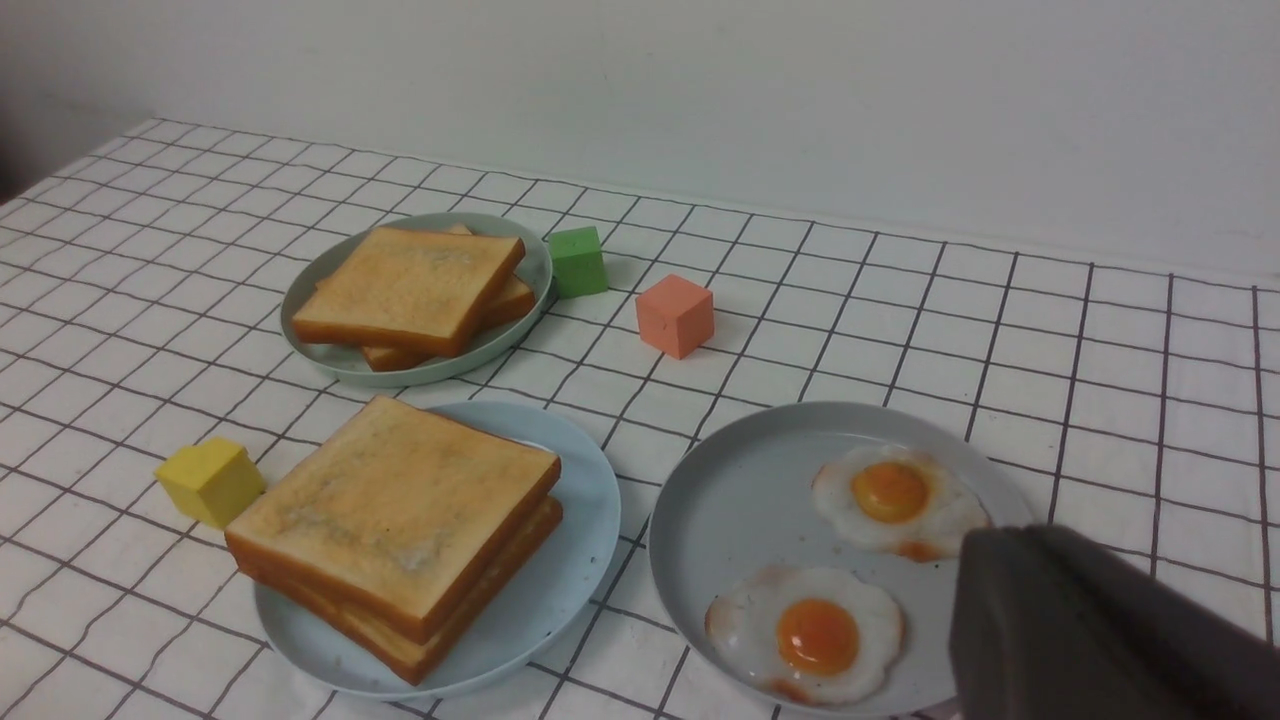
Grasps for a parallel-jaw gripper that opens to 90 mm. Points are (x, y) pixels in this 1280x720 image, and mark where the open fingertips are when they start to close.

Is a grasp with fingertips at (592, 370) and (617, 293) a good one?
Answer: No

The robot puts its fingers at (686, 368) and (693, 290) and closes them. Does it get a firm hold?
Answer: Yes

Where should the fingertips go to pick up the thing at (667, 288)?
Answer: [[621, 315], [714, 357]]

